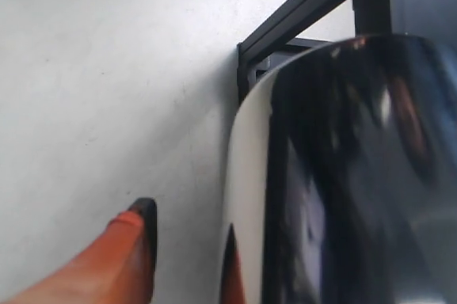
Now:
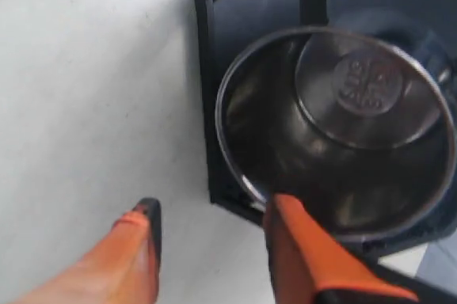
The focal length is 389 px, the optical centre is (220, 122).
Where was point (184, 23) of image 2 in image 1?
[225, 100]
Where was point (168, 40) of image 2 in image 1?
[205, 118]
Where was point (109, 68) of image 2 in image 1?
[135, 148]
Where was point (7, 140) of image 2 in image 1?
[6, 229]
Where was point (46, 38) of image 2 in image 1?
[68, 112]
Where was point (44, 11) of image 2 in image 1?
[70, 83]
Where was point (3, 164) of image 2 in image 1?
out of view
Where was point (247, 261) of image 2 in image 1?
out of view
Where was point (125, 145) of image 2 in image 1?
hidden
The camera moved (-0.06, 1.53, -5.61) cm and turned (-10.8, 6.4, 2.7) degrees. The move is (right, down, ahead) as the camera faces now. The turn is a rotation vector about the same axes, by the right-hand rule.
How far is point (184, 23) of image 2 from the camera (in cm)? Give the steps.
Same point in image 1: (225, 100)
Lens distortion: small
Corrected for the turn = (225, 100) rotated by (10.8, -6.4, -2.7) degrees = (178, 25)
Parallax in x = 178 - 184 = -6 px, too small to triangulate
Estimated depth ≈ 37.4 cm
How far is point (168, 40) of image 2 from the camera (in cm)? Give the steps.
Same point in image 1: (205, 118)
Lens distortion: small
Corrected for the turn = (205, 118) rotated by (10.8, -6.4, -2.7) degrees = (158, 45)
Parallax in x = 158 - 168 = -10 px
Pixels from centre = 158 - 220 = -62 px
Depth = (focal length × move right - pixels from centre × move ahead) / parallax = (389 × (-0.06) - (-62) × (-5.61)) / (-10) = (-23.34 - 347.82) / (-10) = -371.16 / (-10) = 37.1 cm
